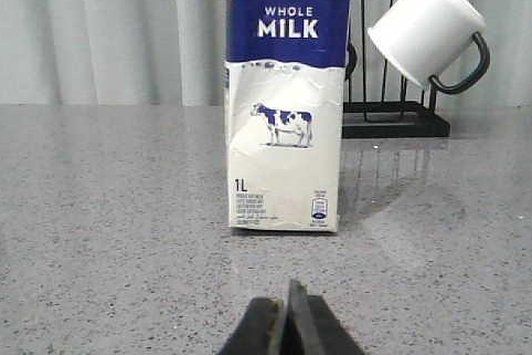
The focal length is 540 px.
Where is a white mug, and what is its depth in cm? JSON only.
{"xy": [432, 23], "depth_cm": 52.4}
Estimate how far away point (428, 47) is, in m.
0.536
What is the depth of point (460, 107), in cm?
75.2
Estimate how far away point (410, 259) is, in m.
0.337
